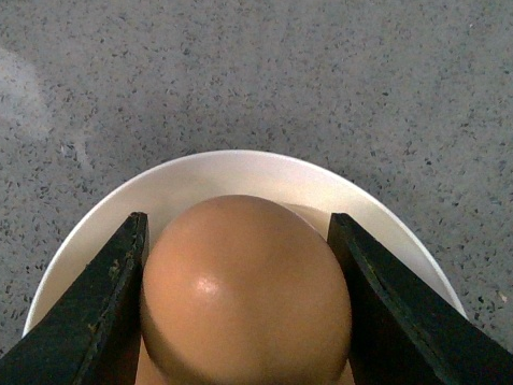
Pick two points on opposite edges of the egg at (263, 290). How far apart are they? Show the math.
Physical size ≈ 3.9 cm
Edges: (142, 290), (346, 290)
Size in pixels = 346 − 142 = 204 px
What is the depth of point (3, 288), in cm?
16.7
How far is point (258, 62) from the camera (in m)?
0.237
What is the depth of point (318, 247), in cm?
8.2
